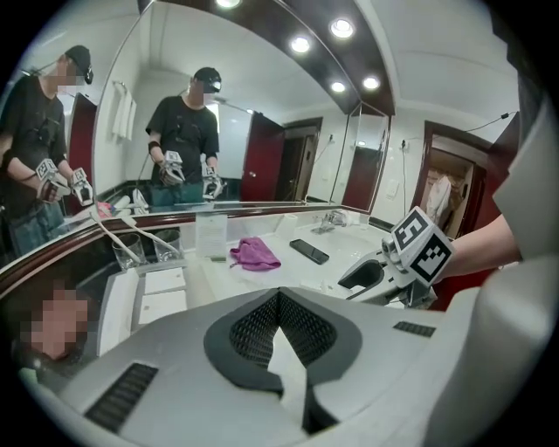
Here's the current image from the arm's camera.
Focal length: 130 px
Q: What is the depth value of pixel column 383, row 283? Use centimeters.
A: 15 cm
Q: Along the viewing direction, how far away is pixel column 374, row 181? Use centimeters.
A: 112 cm
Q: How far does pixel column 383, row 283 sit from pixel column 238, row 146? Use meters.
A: 2.46 m
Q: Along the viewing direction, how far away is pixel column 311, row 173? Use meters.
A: 1.67 m
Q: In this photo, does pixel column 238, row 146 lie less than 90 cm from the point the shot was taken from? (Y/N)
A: N
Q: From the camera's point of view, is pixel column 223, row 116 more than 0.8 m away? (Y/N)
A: Y
